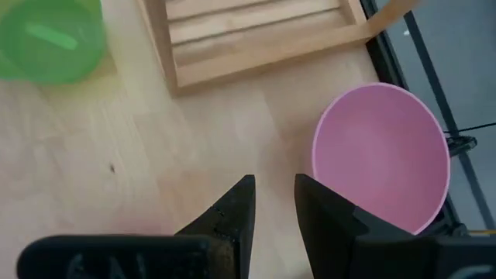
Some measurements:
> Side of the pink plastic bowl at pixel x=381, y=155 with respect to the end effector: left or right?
right
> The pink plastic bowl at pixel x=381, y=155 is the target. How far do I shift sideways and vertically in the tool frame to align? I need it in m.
0.148 m to the right; 0.063 m down
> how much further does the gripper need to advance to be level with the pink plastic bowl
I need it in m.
approx. 0.177 m
